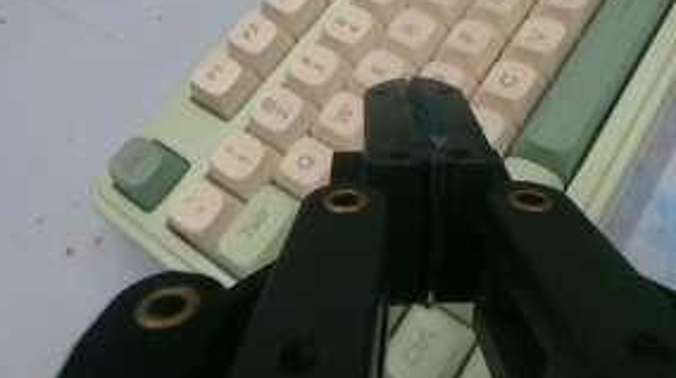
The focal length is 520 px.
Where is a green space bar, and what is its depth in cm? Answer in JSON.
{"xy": [567, 115], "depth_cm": 14.5}
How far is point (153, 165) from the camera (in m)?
0.16
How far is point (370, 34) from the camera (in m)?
0.17
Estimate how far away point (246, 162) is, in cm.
15.4
